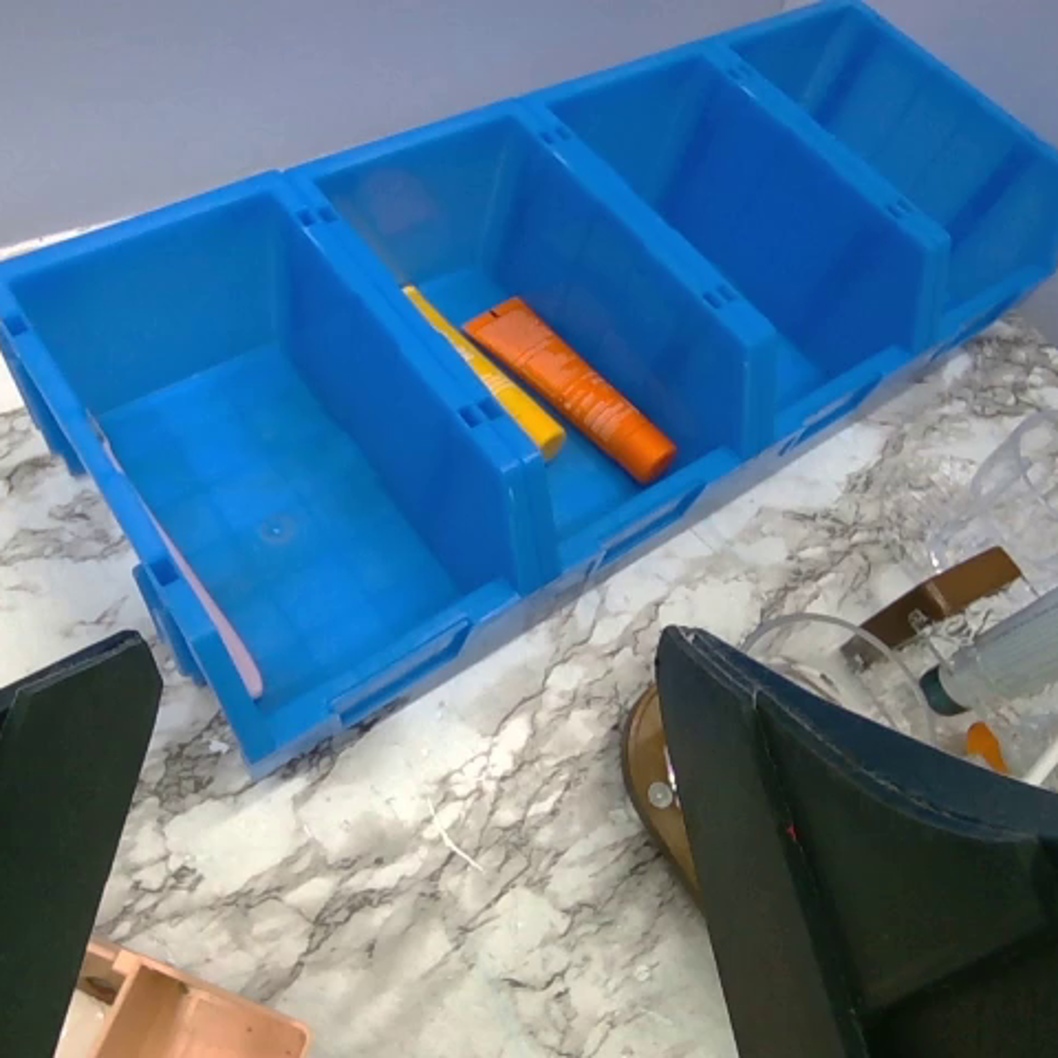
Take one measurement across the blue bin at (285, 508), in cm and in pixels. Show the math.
Physical span: about 25.0 cm
Edges: (457, 117), (679, 521)
Span in pixels = sqrt((679 - 457)^2 + (521 - 117)^2) = 461 px
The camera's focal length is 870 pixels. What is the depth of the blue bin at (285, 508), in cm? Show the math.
Depth = focal length * physical span / span in pixels = 870 * 25.0 / 461 = 47.2 cm
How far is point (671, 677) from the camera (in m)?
0.142
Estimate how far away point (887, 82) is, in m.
0.601
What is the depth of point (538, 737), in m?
0.424
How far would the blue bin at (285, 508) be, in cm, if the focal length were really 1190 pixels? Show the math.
Depth = focal length * physical span / span in pixels = 1190 * 25.0 / 461 = 64.5 cm
